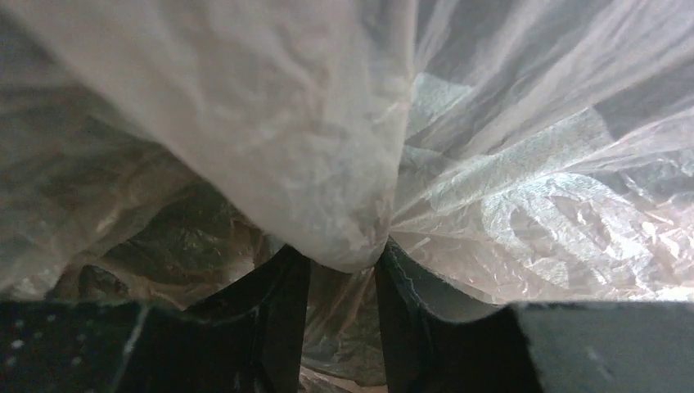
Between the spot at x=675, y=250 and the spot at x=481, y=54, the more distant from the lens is the spot at x=675, y=250.
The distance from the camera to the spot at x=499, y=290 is 0.140 m.
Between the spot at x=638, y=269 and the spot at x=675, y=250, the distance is 0.019 m.
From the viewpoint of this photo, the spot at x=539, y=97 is 0.127 m away.
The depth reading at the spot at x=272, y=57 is 0.107 m.
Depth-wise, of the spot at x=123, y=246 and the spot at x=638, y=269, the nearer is the spot at x=123, y=246.
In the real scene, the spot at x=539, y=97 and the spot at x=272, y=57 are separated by 0.095 m, point to point.
